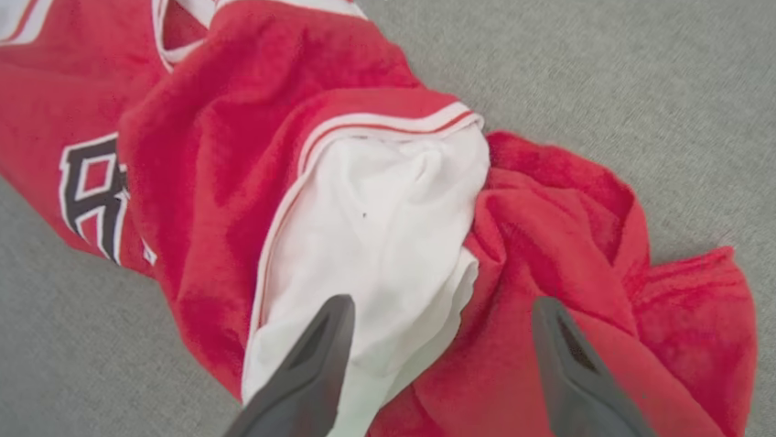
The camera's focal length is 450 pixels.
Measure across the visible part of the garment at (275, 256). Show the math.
Physical size ≈ 15.1 cm
Endpoints: (203, 364), (406, 63)
Apparent size = √((406 − 203)² + (364 − 63)²) = 363 px
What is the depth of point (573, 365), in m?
0.086
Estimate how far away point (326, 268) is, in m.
0.141
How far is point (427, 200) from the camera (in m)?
0.135
